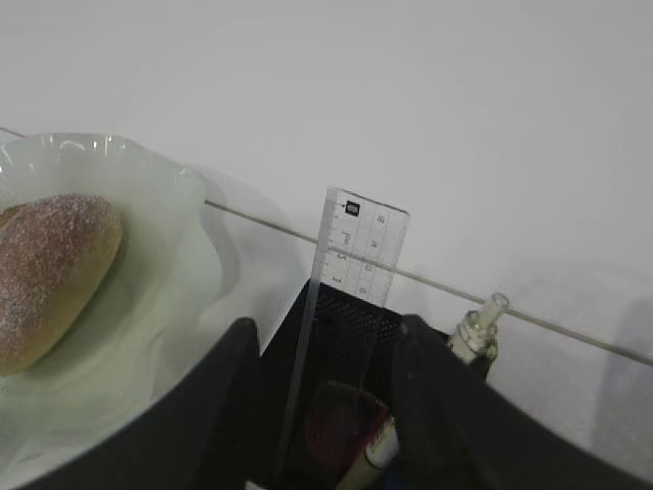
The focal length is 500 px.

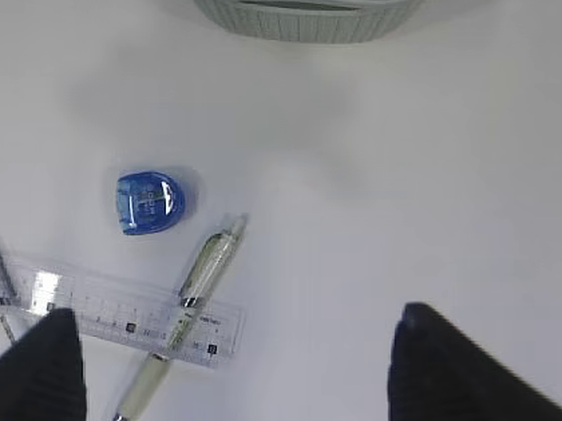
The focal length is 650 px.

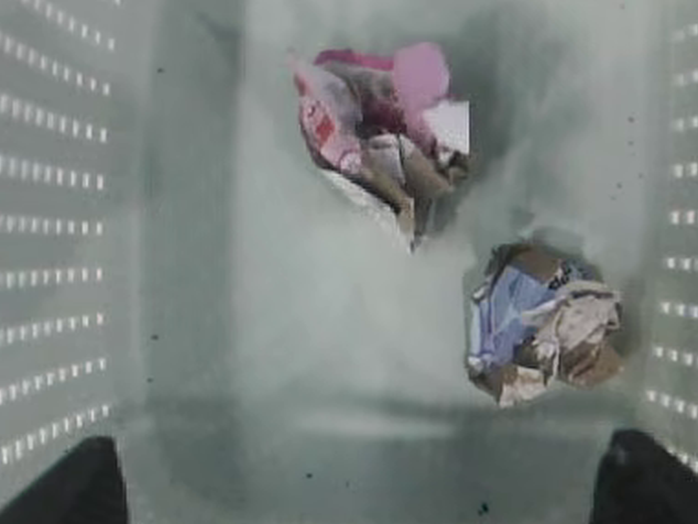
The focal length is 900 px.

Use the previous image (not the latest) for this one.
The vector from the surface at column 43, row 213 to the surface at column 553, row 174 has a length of 31.1 cm.
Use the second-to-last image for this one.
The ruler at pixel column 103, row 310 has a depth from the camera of 39.3 cm.
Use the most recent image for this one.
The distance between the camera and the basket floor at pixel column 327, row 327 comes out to 21.8 cm.
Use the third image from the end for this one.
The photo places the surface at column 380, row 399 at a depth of 25.7 cm.
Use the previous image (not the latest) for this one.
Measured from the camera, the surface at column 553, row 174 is 40.0 cm away.
